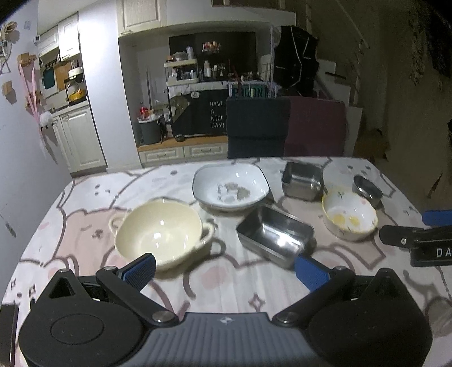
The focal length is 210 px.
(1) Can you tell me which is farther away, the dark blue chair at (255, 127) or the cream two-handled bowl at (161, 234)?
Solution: Farther: the dark blue chair
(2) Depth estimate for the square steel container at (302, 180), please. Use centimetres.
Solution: Somewhere near 60.3 cm.
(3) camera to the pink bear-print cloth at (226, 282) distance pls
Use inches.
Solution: Approximately 14.3 in.
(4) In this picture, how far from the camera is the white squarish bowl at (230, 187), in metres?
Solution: The white squarish bowl at (230, 187) sits about 0.582 m away.
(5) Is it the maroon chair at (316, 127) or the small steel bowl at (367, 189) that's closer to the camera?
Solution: Looks like the small steel bowl.
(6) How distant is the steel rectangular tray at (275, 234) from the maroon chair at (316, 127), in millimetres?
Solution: The distance is about 1865 mm.
